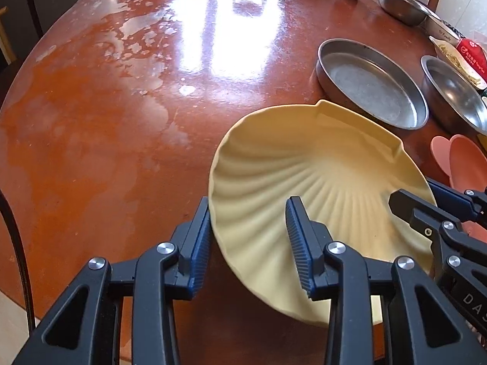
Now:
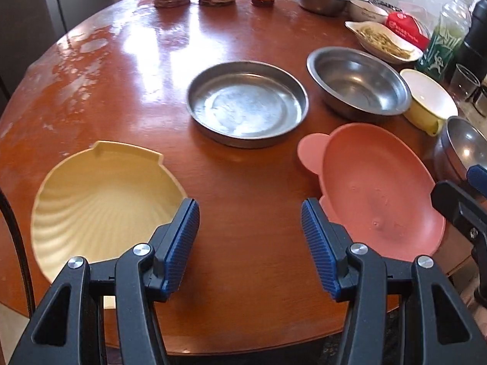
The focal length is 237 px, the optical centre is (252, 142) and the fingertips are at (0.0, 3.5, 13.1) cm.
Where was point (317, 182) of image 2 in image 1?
[448, 183]
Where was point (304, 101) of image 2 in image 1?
[422, 101]
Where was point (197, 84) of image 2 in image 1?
[323, 52]
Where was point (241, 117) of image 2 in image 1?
[365, 99]
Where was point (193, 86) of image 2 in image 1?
[321, 53]
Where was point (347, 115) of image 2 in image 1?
[447, 126]
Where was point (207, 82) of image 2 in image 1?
[329, 53]
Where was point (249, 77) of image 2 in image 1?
[365, 62]
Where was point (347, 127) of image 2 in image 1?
[457, 137]
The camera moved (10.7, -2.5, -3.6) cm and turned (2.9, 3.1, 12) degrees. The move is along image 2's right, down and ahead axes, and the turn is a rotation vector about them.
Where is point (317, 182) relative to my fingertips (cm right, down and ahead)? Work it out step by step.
In image 1: (448, 183)
Lens distortion: too large to triangulate
Estimated depth ≈ 21.9 cm
Right of the camera ≈ 6.3 cm
Down from the camera ≈ 3.8 cm
From the fingertips = (right, down, depth) − fingertips = (6.3, 3.8, 21.9) − (0.0, 3.5, 13.1) = (6.3, 0.3, 8.8) cm
If I closed now, would that point be between the fingertips? no
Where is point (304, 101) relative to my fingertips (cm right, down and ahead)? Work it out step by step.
In image 1: (422, 101)
Lens distortion: too large to triangulate
Estimated depth ≈ 26.2 cm
Right of the camera ≈ 6.0 cm
Down from the camera ≈ -4.7 cm
From the fingertips = (right, down, depth) − fingertips = (6.0, -4.7, 26.2) − (0.0, 3.5, 13.1) = (6.0, -8.2, 13.1) cm
If I closed now, would that point be between the fingertips? no
